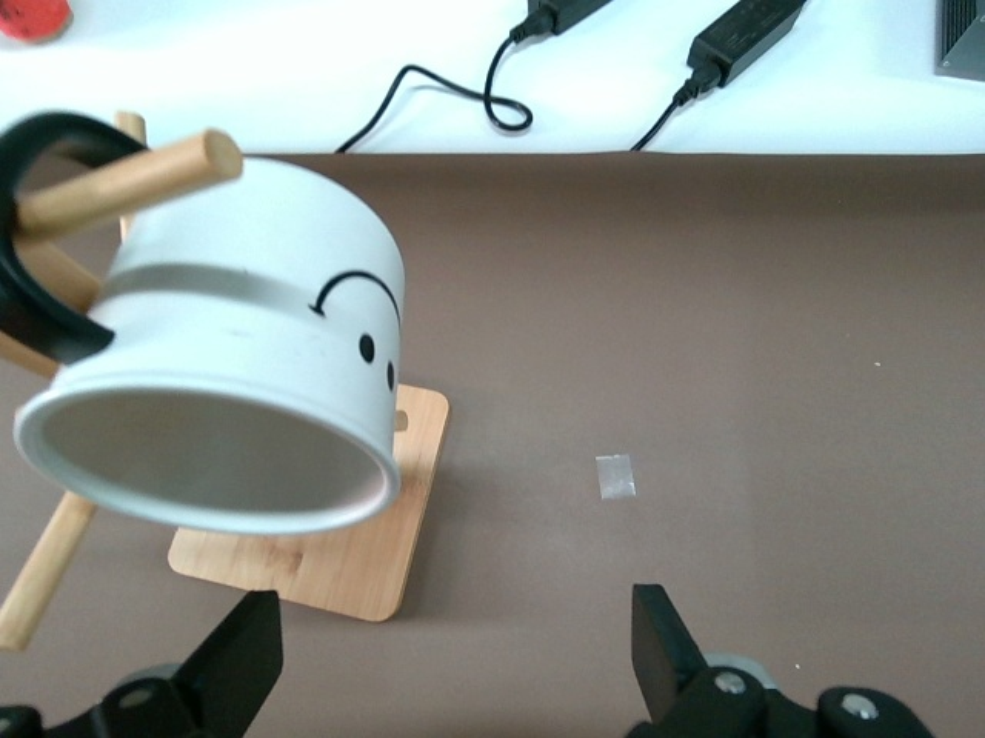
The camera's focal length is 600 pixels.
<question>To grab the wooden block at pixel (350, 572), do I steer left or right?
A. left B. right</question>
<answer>A</answer>
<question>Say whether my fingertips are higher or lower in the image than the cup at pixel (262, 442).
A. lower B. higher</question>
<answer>A</answer>
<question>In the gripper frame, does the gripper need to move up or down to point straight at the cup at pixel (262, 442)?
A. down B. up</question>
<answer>B</answer>
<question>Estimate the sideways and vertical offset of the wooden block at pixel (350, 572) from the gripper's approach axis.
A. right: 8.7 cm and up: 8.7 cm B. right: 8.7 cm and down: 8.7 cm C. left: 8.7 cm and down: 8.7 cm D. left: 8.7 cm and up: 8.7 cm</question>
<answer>C</answer>
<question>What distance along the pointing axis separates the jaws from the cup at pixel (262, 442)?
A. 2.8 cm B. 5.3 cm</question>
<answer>A</answer>
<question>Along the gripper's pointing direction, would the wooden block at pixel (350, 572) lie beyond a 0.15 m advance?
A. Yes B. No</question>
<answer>A</answer>
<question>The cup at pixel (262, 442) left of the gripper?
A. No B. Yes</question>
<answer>B</answer>
